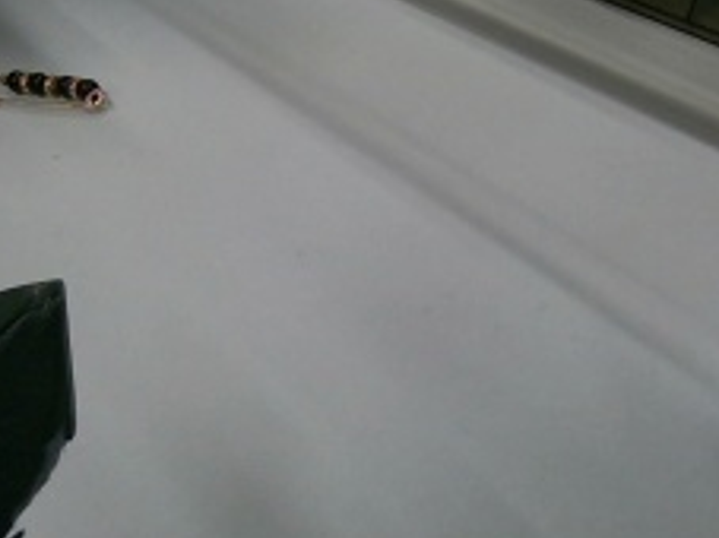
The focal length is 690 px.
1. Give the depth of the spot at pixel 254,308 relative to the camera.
~6.7 inches.
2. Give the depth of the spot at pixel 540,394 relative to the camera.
~6.0 inches.
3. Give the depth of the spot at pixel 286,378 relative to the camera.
~6.2 inches.
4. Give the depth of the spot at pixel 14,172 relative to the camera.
~8.4 inches.
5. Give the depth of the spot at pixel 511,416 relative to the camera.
~5.8 inches.
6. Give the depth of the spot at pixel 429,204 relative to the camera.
~7.5 inches.
